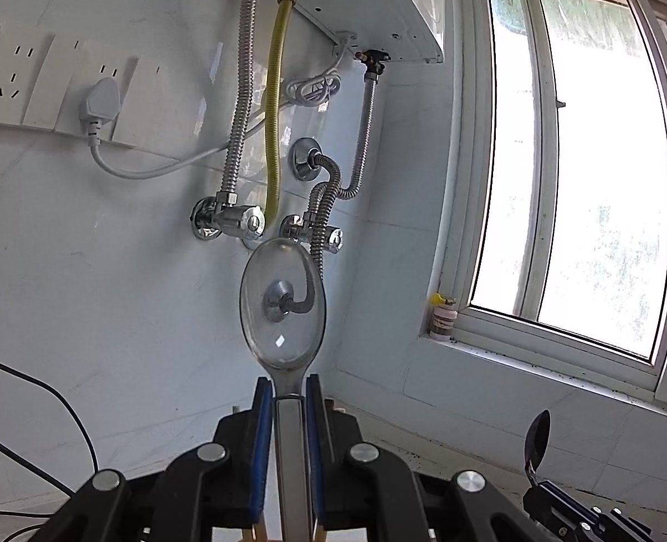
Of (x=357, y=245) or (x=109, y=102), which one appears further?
(x=357, y=245)

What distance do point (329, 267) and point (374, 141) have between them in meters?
0.271

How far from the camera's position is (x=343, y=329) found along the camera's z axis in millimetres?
669

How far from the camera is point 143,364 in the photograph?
0.312 metres

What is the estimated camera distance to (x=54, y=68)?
168mm

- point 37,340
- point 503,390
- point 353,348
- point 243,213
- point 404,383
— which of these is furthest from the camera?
point 353,348

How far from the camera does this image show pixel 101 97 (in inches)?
7.95

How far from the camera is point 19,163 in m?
0.173

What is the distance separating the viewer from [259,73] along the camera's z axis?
341 mm

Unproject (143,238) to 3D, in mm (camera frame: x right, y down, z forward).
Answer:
(-182, -35, 291)

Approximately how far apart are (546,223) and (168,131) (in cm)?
65.7

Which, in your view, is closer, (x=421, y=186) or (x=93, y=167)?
(x=93, y=167)

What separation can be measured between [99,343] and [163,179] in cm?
17.4

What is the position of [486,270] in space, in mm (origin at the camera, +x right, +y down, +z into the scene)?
(309, -8, 638)

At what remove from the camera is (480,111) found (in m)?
0.615

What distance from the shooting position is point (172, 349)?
0.344 metres

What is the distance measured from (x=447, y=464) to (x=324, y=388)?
0.975ft
